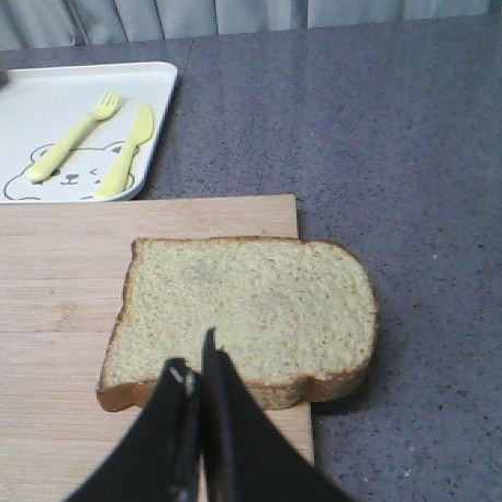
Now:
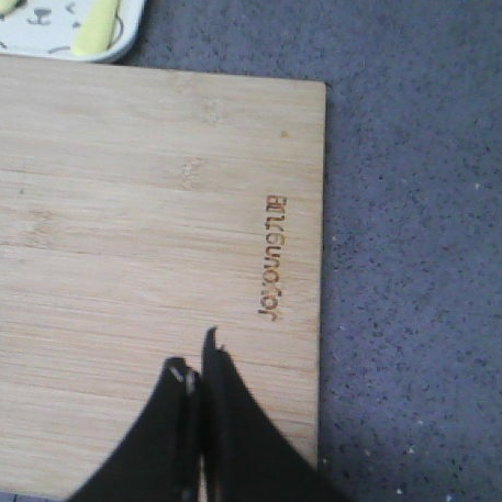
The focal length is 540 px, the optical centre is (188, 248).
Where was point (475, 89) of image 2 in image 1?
[422, 190]
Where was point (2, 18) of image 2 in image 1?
[41, 183]
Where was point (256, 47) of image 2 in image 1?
[239, 181]
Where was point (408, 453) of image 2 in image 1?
[404, 476]
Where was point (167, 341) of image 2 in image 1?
hidden
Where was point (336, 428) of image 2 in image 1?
[335, 461]
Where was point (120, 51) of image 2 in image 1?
[131, 191]
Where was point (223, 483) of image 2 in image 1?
on the gripper
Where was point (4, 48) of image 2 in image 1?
[42, 200]
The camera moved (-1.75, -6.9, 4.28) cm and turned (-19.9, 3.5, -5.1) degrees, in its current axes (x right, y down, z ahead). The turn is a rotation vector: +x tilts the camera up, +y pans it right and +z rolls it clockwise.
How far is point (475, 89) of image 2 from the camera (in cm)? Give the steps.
In image 1: (422, 190)
Lens distortion: small
With the camera's turn undone = (422, 190) rotated by (19.9, -3.5, 5.1) degrees = (417, 11)
Disparity in y = 11 − 89 = -78 px
Pixels from centre = 11 − 248 = -237 px
Depth = (focal length × move down − pixels from centre × move ahead) / disparity = (540 × (-6.9) − (-237) × 4.28) / (-78) = (-3726 − (-1014.36)) / (-78) = -2711.64 / (-78) = 34.8 cm
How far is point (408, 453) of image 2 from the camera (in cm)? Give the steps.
In image 1: (404, 476)
Lens distortion: small
With the camera's turn undone = (404, 476) rotated by (19.9, -3.5, 5.1) degrees = (340, 289)
Disparity in y = 289 − 453 = -164 px
Pixels from centre = 289 − 248 = 41 px
Depth = (focal length × move down − pixels from centre × move ahead) / disparity = (540 × (-6.9) − 41 × 4.28) / (-164) = (-3726 − 175.48) / (-164) = -3901.48 / (-164) = 23.8 cm
